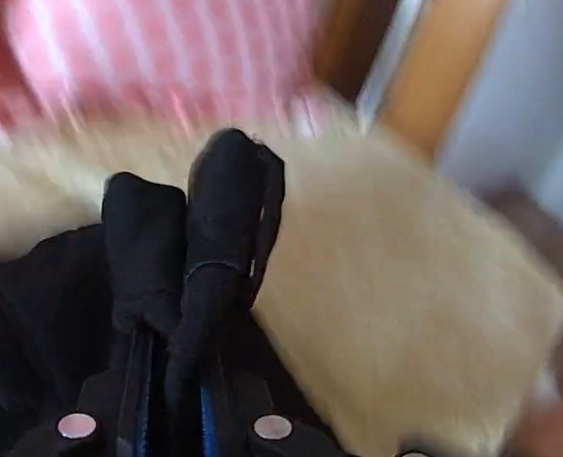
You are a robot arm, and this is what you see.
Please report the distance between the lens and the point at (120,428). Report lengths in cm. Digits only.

7.3

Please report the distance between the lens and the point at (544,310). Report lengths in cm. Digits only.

51.4

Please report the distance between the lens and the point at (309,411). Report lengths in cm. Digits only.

25.3

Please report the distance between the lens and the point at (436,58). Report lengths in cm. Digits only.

163.4

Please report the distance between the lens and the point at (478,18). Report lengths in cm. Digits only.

150.1

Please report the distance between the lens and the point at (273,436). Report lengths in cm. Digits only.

7.5

